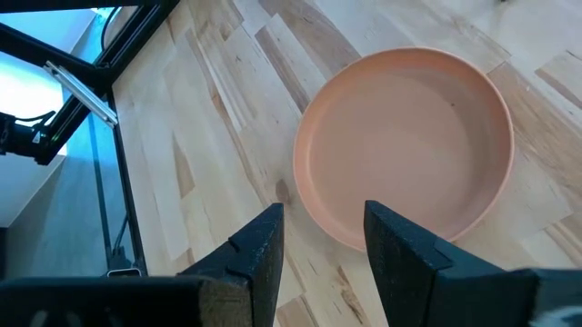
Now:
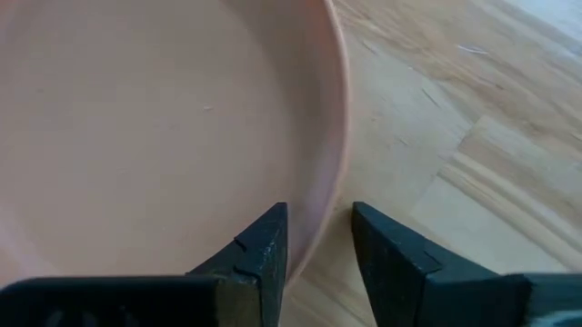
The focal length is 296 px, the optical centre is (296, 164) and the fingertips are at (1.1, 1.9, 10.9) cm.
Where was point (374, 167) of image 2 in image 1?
[507, 215]
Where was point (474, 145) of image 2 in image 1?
[569, 221]
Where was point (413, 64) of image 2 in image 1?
[549, 172]
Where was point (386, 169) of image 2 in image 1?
[515, 219]
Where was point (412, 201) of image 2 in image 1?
[523, 237]
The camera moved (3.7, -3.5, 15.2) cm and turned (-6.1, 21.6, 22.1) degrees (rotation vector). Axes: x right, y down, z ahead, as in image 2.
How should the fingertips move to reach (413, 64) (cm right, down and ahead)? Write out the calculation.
Same point in image 1: (549, 172)
Lens distortion: small, but the parallax is too slight for a reliable depth
Estimated depth ≈ 10.7 cm
Right of the camera = (x − centre x) × depth / focal length = (413 − 296) × 10.7 / 296 = 4.2 cm
Down from the camera = (y − centre y) × depth / focal length = (64 − 164) × 10.7 / 296 = -3.6 cm
Offset = (right, down, depth) − fingertips = (4.2, -3.6, 10.7) − (1.1, 1.9, 10.9) = (3.1, -5.5, -0.2) cm
Between the fingers? no
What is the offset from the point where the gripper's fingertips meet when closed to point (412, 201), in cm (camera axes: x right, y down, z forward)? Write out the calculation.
Same point in image 1: (523, 237)
Lens distortion: small
With the camera's turn undone = (523, 237) rotated by (6.1, -21.6, -22.1) degrees = (384, 140)
Shift in y = 140 − 201 = -61 px
Pixels from centre = 140 − 164 = -24 px
Depth = (focal length × move down − pixels from centre × move ahead) / shift = (296 × (-3.5) − (-24) × 15.2) / (-61) = (-1036 − (-364.8)) / (-61) = -671.2 / (-61) = 11.0 cm
Right of the camera = (x − centre x) × depth / focal length = (412 − 296) × 11.0 / 296 = 4.3 cm
Down from the camera = (y − centre y) × depth / focal length = (201 − 164) × 11.0 / 296 = 1.4 cm
Offset = (right, down, depth) − fingertips = (4.3, 1.4, 11.0) − (1.1, 1.9, 10.9) = (3.2, -0.5, 0.1) cm
Between the fingers? maybe
